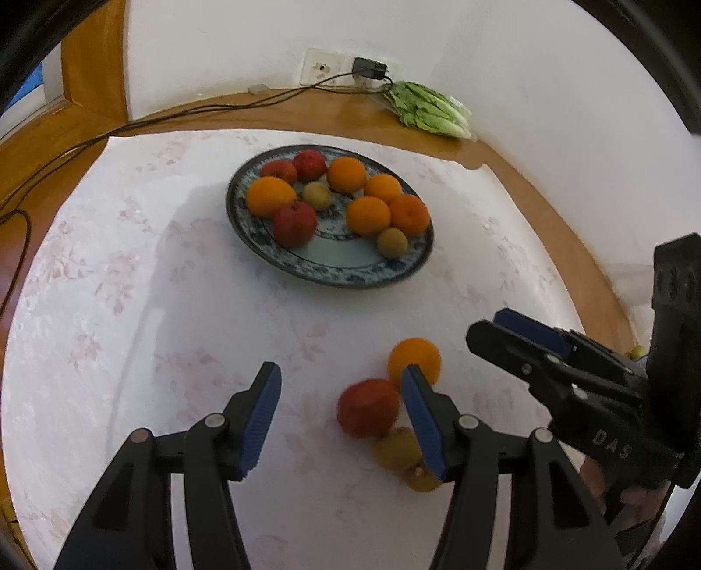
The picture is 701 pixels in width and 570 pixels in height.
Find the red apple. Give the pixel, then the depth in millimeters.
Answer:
(366,414), 123 millimeters

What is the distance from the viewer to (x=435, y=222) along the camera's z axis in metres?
0.261

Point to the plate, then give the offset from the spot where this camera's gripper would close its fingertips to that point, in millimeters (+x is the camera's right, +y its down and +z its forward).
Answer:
[332, 274], offset (-4, -52, 51)

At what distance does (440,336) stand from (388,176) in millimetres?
143

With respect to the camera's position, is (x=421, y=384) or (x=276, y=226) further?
(x=276, y=226)

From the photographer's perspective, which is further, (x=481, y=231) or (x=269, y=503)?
(x=481, y=231)

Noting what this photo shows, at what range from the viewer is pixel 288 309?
0.554 feet

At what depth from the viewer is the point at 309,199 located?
0.655 feet

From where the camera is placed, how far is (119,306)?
0.442 feet

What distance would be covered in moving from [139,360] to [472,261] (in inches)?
11.47

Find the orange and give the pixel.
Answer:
(413, 358)

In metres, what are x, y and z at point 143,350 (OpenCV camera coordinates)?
(-0.118, 0.031, 0.128)

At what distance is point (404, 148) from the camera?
13.99 inches

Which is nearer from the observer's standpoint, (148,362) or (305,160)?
(148,362)

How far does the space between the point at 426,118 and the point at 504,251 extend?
32.9 cm

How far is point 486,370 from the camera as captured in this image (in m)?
0.187

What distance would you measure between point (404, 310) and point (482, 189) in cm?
28.5

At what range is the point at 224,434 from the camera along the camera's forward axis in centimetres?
6.9

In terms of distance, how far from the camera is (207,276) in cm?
16.4

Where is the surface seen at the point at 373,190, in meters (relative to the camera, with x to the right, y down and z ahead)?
(0.029, -0.092, 0.214)
